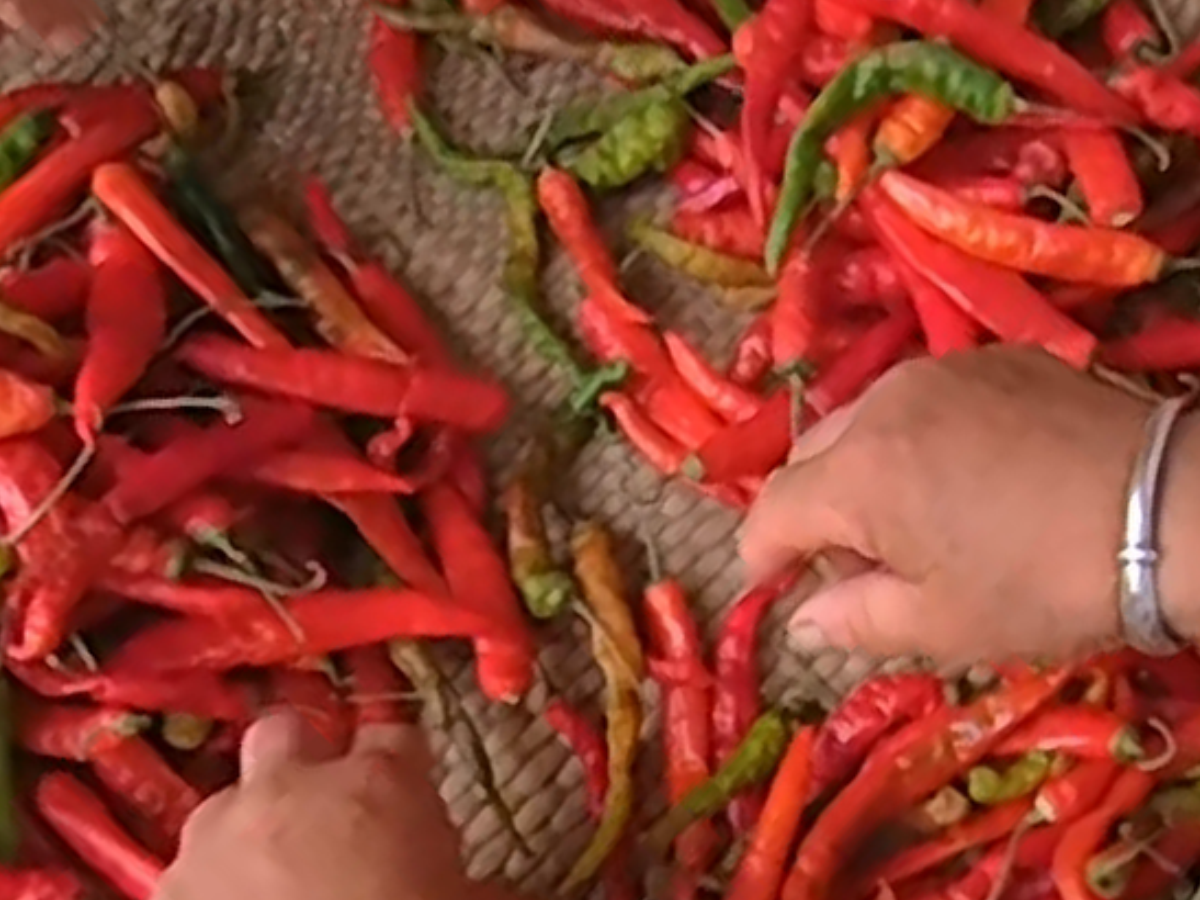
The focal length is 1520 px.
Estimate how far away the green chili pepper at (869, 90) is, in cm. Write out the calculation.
Edges: (764, 256), (1015, 91)
Actual size: about 9.1 cm
Apparent size = sqrt((1015 - 764)^2 + (256 - 91)^2) = 300 px
Depth = focal length * actual size / apparent size = 1520 * 9.1 / 300 = 46.1 cm
